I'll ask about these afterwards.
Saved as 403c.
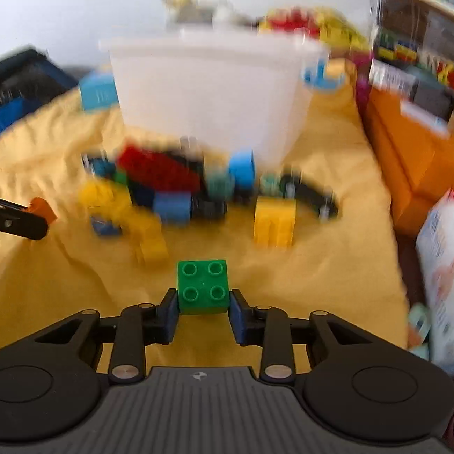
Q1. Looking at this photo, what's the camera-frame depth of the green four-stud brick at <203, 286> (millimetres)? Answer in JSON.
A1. {"result_mm": 128}

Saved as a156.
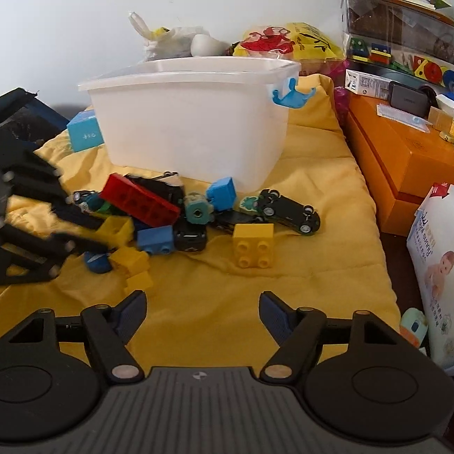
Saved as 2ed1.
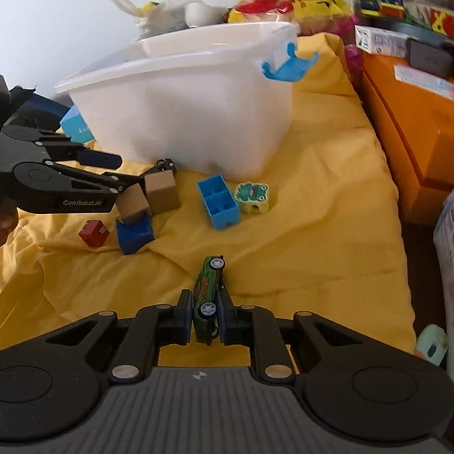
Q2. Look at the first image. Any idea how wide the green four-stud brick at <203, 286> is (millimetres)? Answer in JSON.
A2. {"result_mm": 25}

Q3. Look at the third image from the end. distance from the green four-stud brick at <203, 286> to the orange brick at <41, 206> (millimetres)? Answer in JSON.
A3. {"result_mm": 172}

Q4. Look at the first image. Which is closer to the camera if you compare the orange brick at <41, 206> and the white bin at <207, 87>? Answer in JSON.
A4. {"result": "orange brick"}

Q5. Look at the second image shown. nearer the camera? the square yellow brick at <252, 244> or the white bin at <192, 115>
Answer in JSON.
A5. {"result": "square yellow brick"}

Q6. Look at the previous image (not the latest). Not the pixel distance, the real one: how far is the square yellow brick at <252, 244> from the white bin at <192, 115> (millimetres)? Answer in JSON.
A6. {"result_mm": 149}

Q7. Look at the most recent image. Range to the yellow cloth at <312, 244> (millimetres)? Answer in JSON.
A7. {"result_mm": 188}

